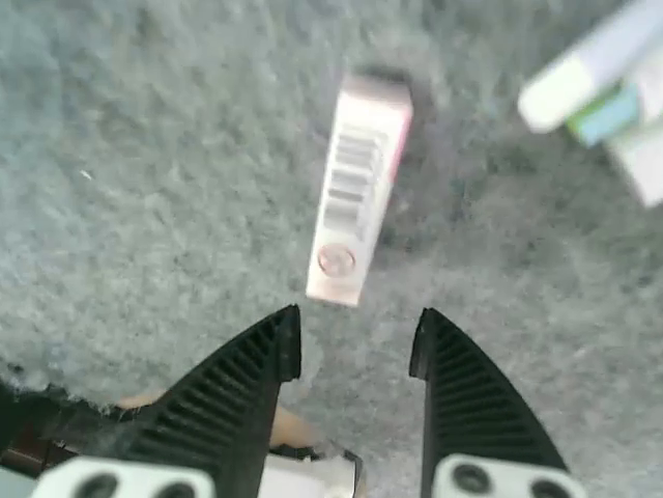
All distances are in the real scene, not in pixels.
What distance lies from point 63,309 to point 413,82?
143mm

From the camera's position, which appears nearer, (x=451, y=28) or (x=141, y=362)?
(x=451, y=28)

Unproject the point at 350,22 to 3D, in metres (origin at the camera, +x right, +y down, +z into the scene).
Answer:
(0.002, -0.051, 0.105)

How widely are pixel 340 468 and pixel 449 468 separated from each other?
0.511ft

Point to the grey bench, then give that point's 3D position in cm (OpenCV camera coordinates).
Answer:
(125, 156), at (-5.9, -2.6, 12.9)

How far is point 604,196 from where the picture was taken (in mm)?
126

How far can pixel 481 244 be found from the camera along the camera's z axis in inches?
5.42

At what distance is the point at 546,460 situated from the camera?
0.081 m

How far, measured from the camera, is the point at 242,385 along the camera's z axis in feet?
0.331

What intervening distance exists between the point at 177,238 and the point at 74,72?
0.052m

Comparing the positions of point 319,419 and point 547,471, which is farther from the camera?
point 319,419

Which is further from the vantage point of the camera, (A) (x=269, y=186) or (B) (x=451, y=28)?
(A) (x=269, y=186)

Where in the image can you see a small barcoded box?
(357, 187)

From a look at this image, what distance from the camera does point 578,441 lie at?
192 millimetres

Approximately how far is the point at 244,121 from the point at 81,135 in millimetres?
45

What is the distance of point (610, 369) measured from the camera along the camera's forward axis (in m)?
0.166

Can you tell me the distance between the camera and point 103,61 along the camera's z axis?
11.4 centimetres

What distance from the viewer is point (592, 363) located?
16.4 cm

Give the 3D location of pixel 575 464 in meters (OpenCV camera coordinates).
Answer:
(0.101, 0.092, 0.202)
